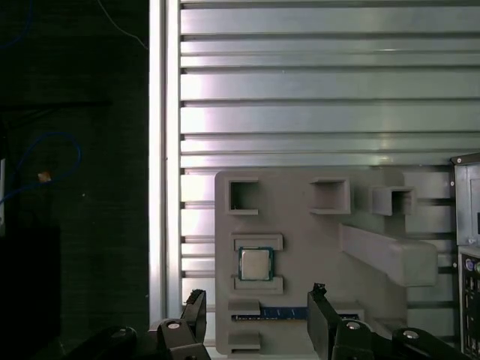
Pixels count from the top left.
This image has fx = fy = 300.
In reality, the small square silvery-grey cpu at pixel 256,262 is 3.6 cm wide.
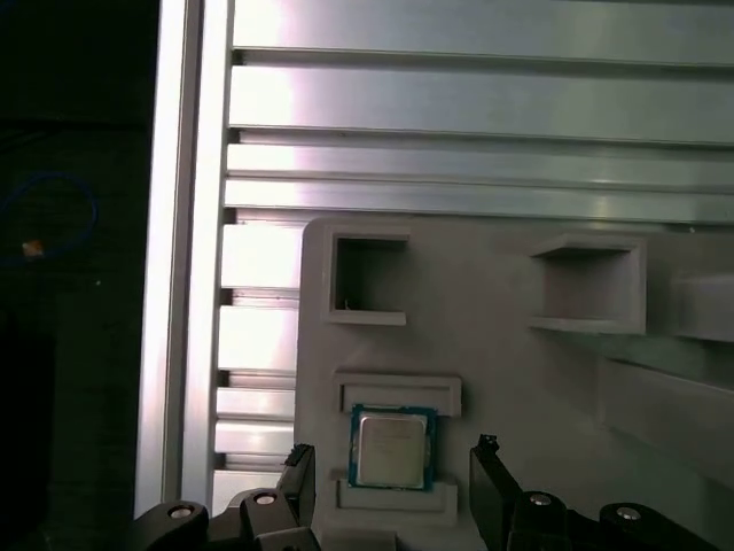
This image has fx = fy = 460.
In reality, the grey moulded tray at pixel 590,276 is 4.8 cm wide.
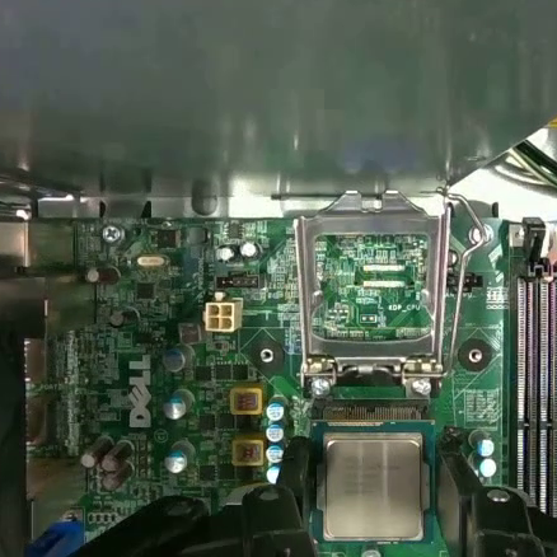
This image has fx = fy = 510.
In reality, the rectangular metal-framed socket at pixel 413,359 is 4.8 cm wide.
